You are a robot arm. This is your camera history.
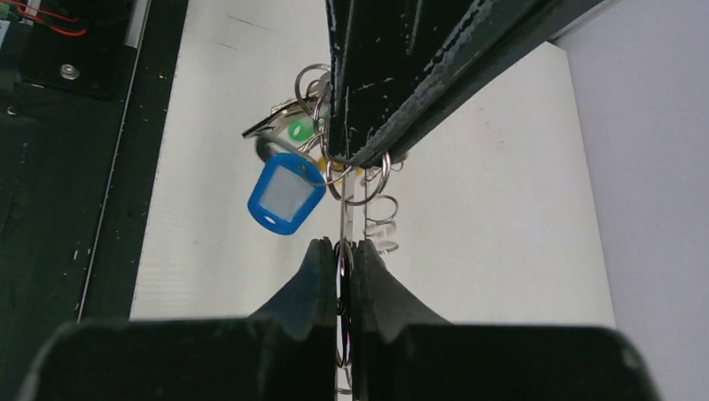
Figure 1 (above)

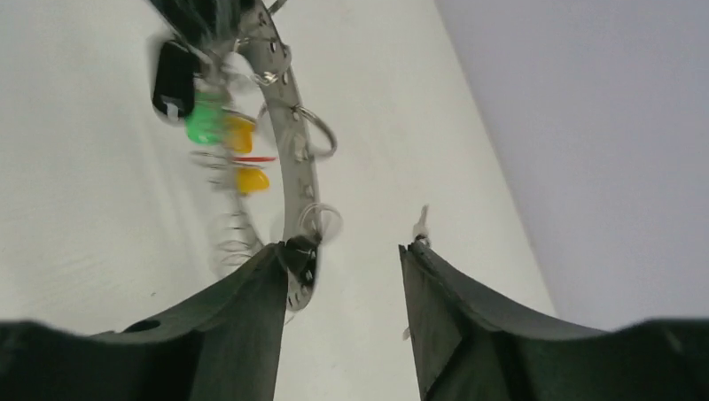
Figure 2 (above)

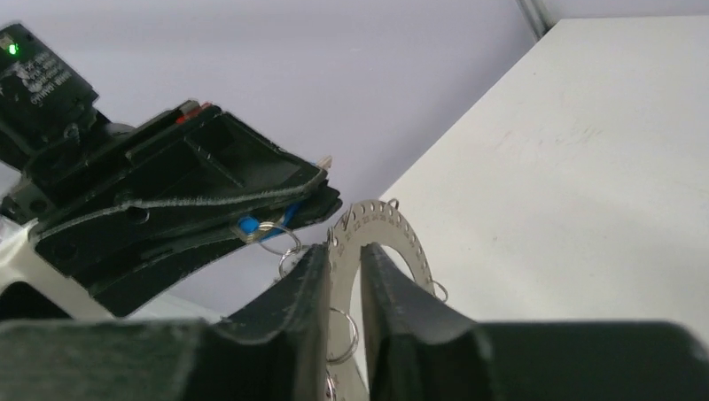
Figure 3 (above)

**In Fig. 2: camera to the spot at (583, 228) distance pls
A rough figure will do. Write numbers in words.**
Five hundred ninety-five millimetres.

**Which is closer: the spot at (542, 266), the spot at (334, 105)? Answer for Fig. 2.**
The spot at (334, 105).

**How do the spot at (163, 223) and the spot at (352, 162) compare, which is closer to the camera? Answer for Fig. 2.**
The spot at (163, 223).

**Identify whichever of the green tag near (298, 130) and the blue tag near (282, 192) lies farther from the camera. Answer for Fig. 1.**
The green tag.

